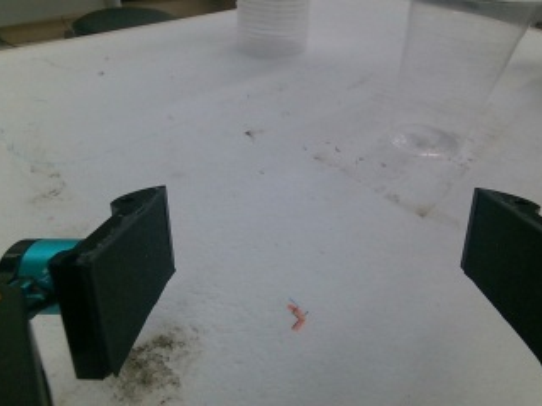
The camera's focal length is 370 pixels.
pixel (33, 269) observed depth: 7.5 centimetres
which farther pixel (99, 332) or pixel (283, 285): pixel (283, 285)
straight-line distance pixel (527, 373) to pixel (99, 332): 14.1 centimetres
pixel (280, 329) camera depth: 13.7 centimetres
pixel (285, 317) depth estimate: 14.1 centimetres
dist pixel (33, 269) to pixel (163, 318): 7.1 centimetres
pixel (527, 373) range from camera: 12.7 centimetres
